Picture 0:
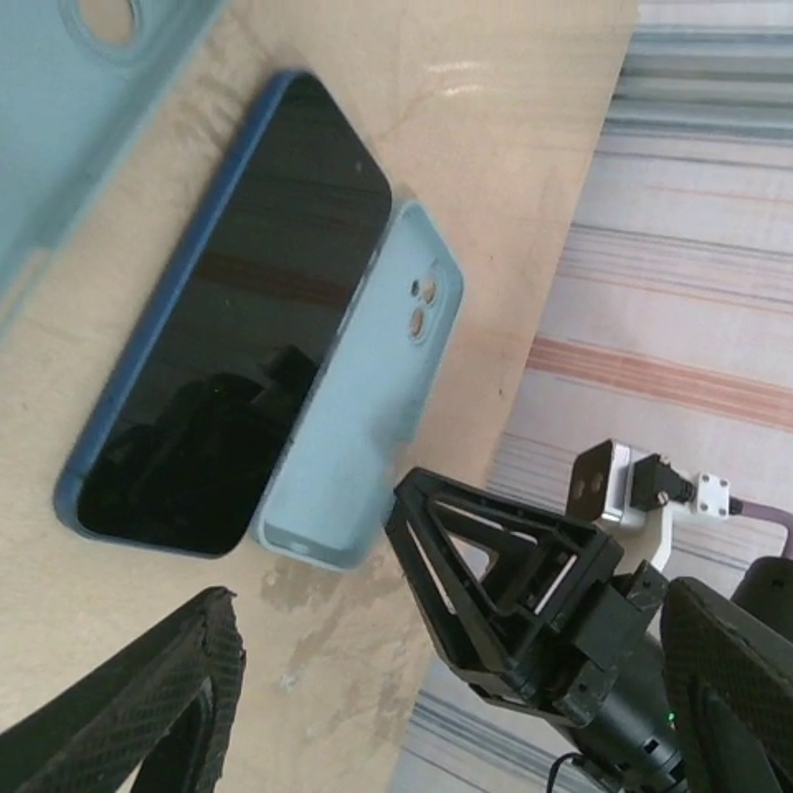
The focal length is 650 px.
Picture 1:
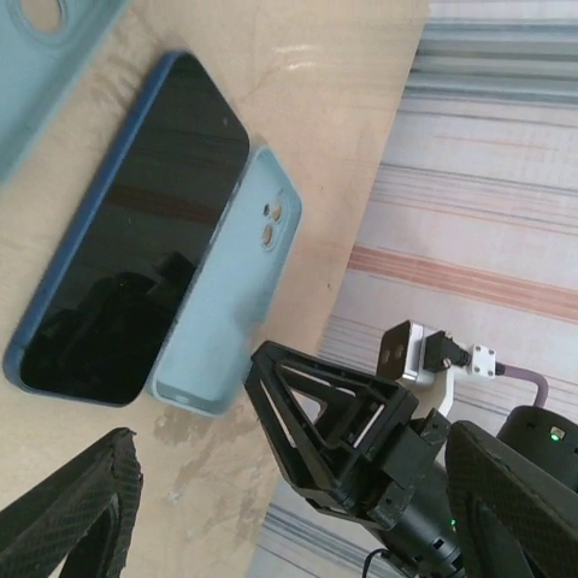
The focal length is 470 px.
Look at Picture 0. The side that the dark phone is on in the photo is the left.
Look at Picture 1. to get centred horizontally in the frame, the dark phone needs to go right.
